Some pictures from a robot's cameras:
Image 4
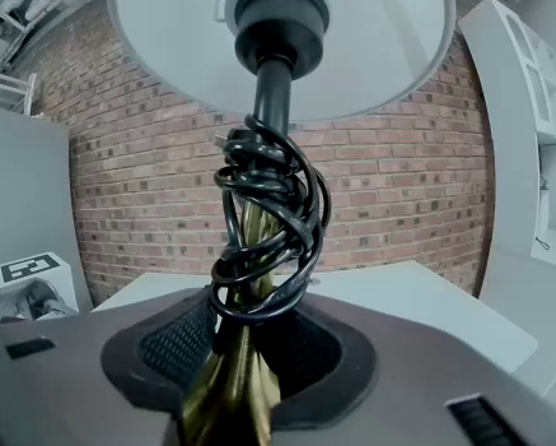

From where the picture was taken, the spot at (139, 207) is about 70.8 centimeters away.
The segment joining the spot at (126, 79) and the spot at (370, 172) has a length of 118.0 centimeters.
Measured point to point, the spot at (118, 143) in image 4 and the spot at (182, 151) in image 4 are 34.7 centimeters apart.
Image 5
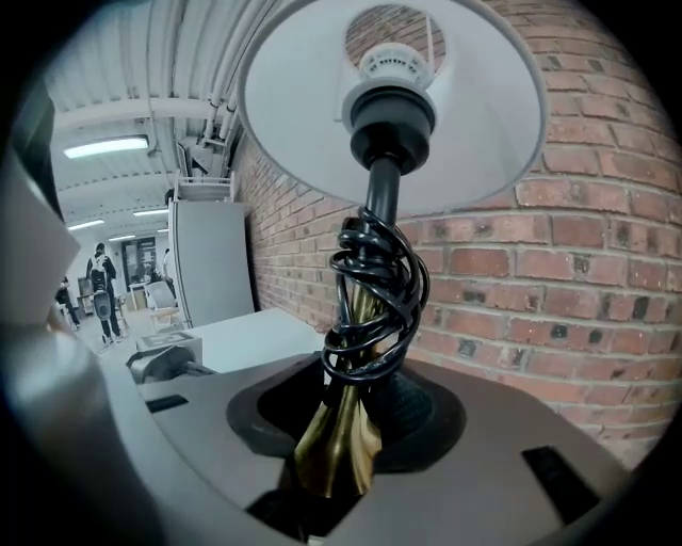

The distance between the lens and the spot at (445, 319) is 29.3 centimeters.
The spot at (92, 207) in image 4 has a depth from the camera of 69.4 centimeters.
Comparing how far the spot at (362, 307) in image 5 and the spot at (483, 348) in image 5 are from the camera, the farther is the spot at (483, 348) in image 5.
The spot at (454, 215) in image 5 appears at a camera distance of 25.7 centimeters.
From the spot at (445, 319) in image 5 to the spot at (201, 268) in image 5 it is 140.7 centimeters.
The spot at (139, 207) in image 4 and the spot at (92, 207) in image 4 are 32.0 centimeters apart.
